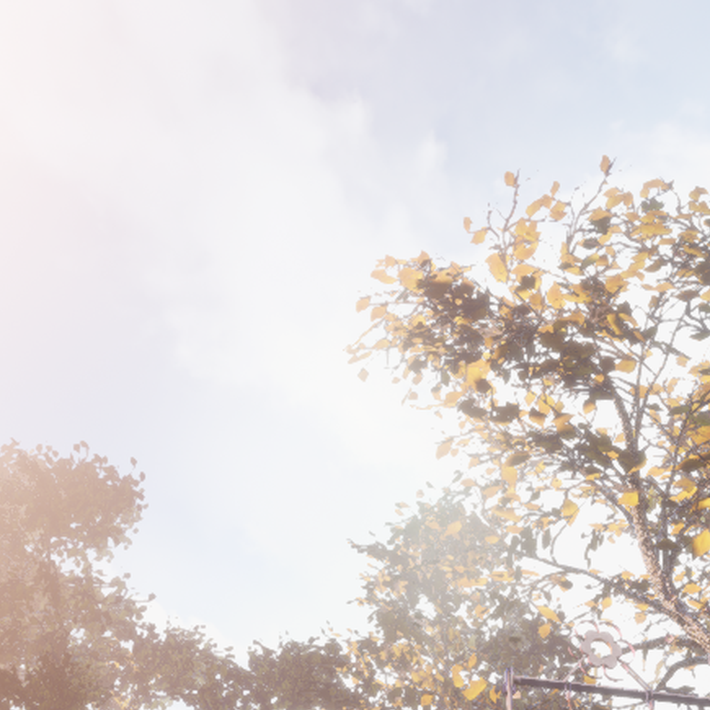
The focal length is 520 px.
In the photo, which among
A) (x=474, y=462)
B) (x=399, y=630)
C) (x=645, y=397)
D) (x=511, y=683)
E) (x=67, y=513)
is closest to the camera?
(x=511, y=683)

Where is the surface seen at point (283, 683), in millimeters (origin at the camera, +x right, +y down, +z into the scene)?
(-5605, 26080, 38586)

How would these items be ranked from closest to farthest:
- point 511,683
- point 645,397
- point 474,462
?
1. point 511,683
2. point 645,397
3. point 474,462

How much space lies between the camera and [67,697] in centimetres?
2404

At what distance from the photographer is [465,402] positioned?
22.5 m

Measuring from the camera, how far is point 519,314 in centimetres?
2153

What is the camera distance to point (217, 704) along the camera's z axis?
37.9 m

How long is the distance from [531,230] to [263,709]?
129ft

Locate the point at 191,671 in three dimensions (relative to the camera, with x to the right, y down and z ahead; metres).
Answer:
(-14.82, 29.03, 44.79)

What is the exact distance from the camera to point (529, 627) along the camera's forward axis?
1544 inches

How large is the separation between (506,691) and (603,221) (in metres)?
19.0

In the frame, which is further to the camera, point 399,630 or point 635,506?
point 399,630

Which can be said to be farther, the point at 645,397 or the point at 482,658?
the point at 482,658

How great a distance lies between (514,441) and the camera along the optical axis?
23674mm

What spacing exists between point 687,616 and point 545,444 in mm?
9095

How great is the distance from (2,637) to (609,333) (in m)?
37.7

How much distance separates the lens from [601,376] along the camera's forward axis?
19.5 m

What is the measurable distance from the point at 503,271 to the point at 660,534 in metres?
14.8

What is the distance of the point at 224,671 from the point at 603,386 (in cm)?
3613

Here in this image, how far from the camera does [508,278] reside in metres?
22.0

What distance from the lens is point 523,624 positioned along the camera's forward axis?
3935 centimetres

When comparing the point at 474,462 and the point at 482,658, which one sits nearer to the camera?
the point at 474,462

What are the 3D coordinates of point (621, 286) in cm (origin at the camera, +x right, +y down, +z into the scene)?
(985, -241, 1946)
